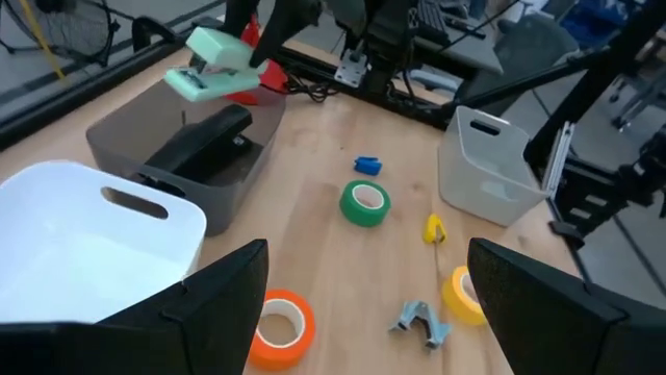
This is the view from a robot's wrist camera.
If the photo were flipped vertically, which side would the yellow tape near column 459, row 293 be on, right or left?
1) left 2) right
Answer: 2)
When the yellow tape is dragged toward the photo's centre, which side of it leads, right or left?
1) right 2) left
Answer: 2)
